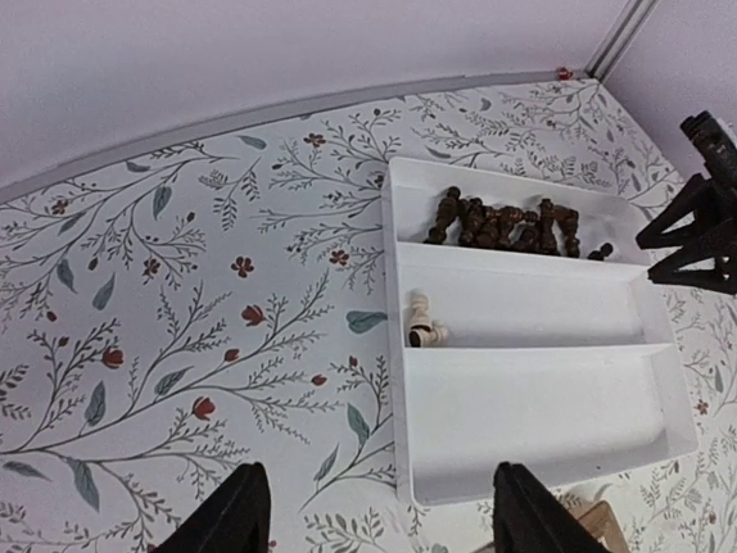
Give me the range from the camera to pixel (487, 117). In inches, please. 18.2 in
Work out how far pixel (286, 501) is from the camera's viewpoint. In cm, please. 24.8 cm
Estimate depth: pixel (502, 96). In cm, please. 49.1 cm
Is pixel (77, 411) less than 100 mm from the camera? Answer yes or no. No
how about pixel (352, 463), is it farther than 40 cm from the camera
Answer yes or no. No
